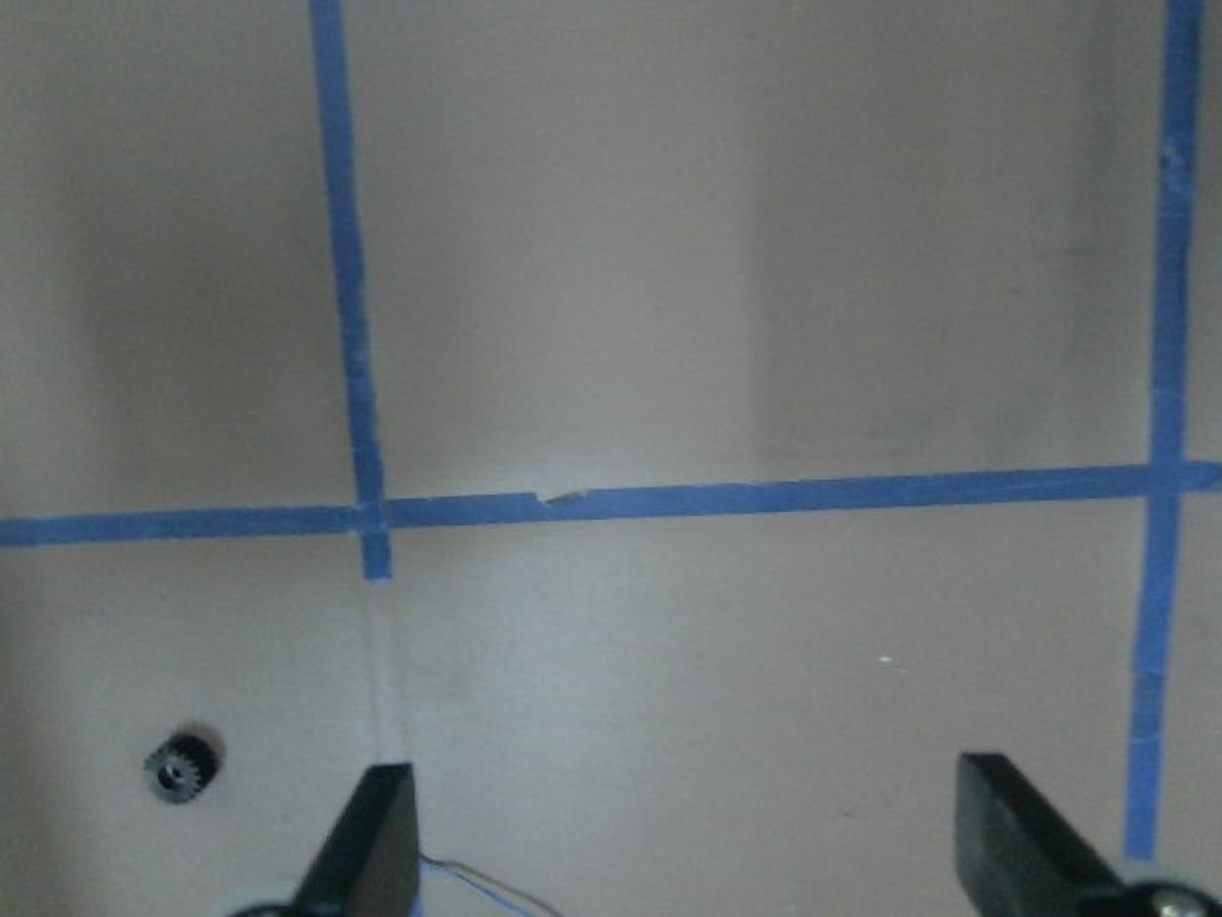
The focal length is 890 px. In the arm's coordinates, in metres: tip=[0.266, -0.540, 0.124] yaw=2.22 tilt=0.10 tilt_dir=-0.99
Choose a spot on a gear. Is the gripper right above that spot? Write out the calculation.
Gear: pixel (184, 765)
Spot straight below the gripper: (690, 595)
Gap right in the picture ≈ -0.175 m
Gap up in the picture ≈ -0.060 m
Picture right, in the arm's axes = (cos(yaw), sin(yaw)) = (cos(2.22), sin(2.22)) = (-0.605, 0.797)
Picture up, in the arm's axes = (-sin(yaw), cos(yaw)) = (-0.797, -0.605)
Move = gap right × picture right + gap up × picture up = -0.175 × (-0.605, 0.797) + (-0.060) × (-0.797, -0.605) = (0.154, -0.103) m
Goal = tip + move = (0.266, -0.540) + (0.154, -0.103) = (0.420, -0.643) m
Distance to move = √(0.154² + (-0.103)²) = 0.185 m
Lined up (within 0.02 m)? 0.185 ≥ 0.02, so no
